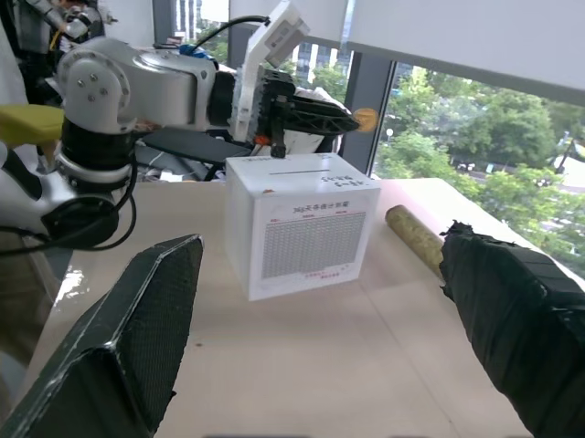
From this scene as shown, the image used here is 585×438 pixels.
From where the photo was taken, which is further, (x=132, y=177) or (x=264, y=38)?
(x=132, y=177)

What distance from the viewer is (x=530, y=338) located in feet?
0.220

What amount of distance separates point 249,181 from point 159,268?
349 millimetres

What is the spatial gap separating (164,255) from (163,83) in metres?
0.247

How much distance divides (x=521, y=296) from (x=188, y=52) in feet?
1.098

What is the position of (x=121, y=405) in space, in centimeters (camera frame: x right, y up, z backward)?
(-2.8, -3.3, -6.2)

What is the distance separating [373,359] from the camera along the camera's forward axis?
38.4cm

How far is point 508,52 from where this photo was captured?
23.15 inches

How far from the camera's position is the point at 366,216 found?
0.446 metres

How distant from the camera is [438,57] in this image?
70.8 cm

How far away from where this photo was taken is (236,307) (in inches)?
17.06

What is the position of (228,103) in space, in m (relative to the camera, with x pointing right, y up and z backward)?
(-0.050, 0.099, -0.314)

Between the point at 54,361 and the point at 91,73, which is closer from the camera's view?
the point at 54,361

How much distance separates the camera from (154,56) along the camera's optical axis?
0.963 ft

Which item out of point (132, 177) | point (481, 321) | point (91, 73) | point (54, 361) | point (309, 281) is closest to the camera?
point (54, 361)

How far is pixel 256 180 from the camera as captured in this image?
42.1 centimetres

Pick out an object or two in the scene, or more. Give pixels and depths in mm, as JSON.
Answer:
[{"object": "white box", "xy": [306, 224], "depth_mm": 417}]

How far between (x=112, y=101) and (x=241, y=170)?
18.5cm
